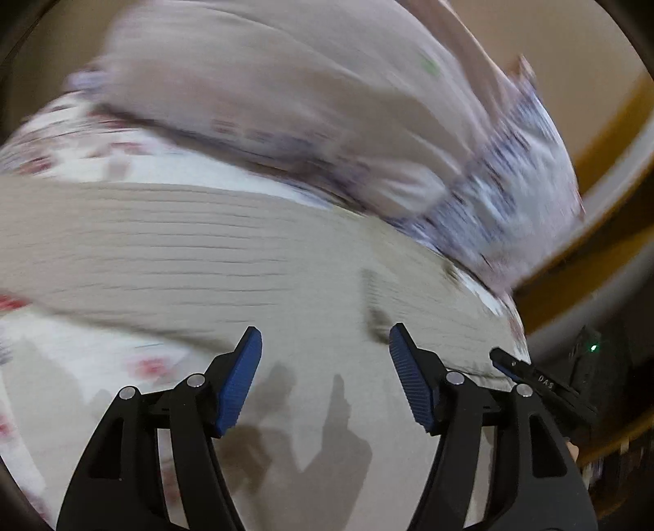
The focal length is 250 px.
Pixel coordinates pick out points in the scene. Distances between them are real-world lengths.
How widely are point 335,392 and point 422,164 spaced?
28.4 centimetres

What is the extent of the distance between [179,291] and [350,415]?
0.154 meters

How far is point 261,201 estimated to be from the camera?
0.817 ft

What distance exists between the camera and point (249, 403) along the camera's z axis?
0.454 feet

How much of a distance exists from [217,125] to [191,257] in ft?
0.472

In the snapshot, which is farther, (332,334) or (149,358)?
(332,334)

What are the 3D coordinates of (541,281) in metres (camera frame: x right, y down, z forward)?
(1.531, 0.115, 1.311)

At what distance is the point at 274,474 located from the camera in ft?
0.373

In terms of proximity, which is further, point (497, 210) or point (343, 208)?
point (497, 210)

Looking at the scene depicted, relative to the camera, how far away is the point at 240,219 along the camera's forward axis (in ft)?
0.728

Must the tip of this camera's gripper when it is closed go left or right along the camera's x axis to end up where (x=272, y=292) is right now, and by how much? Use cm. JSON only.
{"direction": "left", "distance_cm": 4.3}

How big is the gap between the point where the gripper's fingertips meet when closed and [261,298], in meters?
0.080

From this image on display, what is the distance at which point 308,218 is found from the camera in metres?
0.274

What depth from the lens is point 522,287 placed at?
4.741 feet

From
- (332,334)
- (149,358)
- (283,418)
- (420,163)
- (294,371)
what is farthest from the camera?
(420,163)

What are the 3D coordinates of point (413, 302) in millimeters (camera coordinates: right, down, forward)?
(106, 46, 298)

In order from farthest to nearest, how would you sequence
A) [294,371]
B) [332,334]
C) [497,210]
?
[497,210]
[332,334]
[294,371]

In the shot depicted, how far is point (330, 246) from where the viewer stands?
0.267 meters

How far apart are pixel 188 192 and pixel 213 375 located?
0.185m

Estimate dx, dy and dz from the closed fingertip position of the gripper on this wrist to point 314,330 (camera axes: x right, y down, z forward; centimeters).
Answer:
(-1.0, 1.8, 7.1)

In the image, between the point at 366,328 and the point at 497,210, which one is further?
the point at 497,210

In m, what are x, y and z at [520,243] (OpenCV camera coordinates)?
(0.412, -0.046, 0.418)

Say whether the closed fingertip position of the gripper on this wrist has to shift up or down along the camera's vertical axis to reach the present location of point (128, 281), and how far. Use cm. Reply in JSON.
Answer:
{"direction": "up", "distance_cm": 2.4}

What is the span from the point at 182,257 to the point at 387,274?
22.4 centimetres

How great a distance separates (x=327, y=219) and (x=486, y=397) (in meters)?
0.254

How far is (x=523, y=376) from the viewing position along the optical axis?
0.197m

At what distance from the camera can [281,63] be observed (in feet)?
0.557
